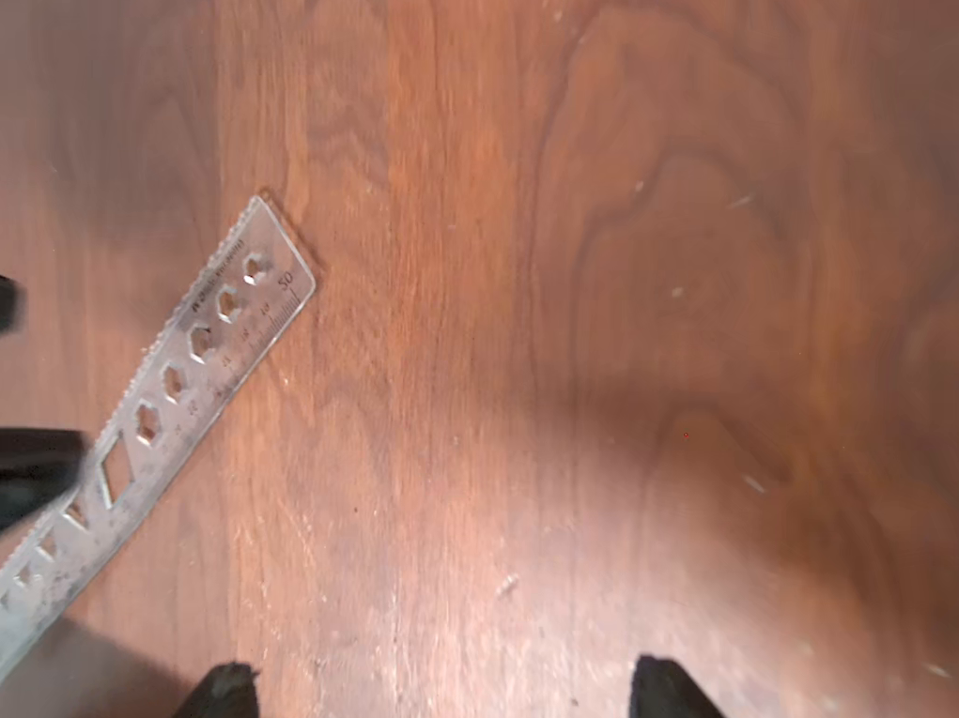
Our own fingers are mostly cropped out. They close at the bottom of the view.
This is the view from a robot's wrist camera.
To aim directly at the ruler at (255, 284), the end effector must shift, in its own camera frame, up.
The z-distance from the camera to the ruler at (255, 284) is 0.17 meters.
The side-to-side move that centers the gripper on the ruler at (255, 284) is 0.05 meters left.
